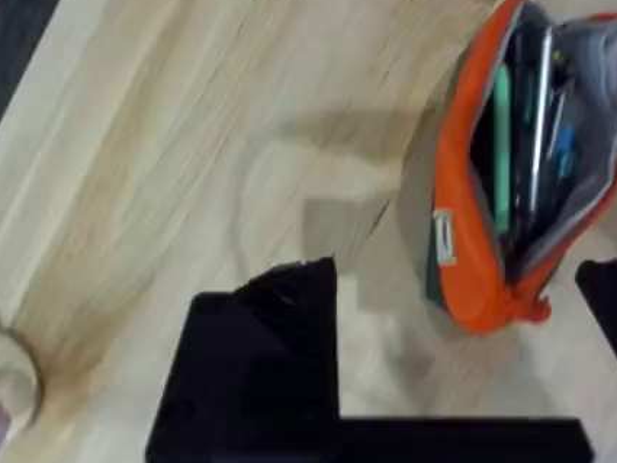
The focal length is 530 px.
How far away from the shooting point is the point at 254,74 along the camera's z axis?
1.385ft

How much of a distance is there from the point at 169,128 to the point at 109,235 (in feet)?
0.332

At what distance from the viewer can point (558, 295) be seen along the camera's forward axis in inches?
15.38

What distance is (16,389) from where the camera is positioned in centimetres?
45.2

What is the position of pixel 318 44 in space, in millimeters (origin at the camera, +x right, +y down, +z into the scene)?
(8, -146, 414)

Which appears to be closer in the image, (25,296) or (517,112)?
(517,112)

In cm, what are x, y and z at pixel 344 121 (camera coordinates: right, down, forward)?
(2.9, -8.6, 41.2)

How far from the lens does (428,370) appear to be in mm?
407

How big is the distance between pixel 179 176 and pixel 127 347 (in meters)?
0.148

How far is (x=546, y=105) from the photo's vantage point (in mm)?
345

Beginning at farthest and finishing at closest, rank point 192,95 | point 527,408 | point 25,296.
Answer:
point 25,296, point 192,95, point 527,408

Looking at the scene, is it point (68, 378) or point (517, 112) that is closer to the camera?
point (517, 112)

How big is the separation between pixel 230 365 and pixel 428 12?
1.152 feet

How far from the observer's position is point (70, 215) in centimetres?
45.0

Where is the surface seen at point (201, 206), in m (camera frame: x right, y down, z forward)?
(-0.086, -0.020, 0.432)

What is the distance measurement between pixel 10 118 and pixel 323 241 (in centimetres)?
28.1

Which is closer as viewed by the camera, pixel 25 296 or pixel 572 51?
pixel 572 51

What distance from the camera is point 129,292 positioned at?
444 mm

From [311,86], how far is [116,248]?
0.207 m

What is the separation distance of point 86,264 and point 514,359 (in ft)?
1.156

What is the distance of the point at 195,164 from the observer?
0.432 m

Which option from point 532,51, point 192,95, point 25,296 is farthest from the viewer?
point 25,296

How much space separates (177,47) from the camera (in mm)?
431
